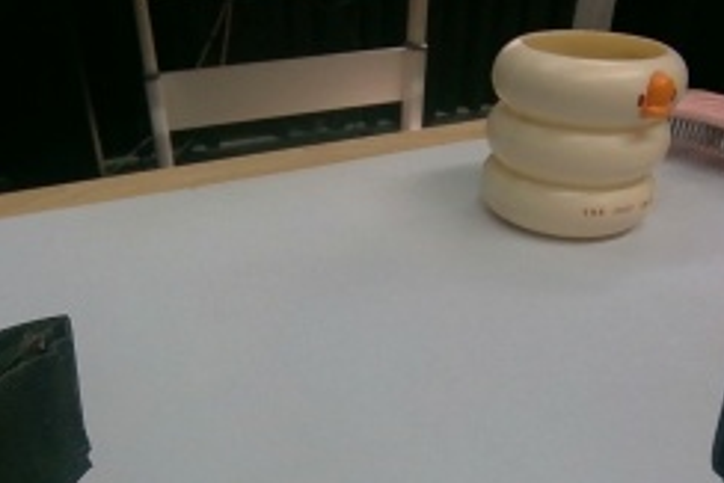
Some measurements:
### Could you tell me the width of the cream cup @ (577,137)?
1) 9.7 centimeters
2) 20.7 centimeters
1

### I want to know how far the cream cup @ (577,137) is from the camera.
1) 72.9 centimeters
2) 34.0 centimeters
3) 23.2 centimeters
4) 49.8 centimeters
2

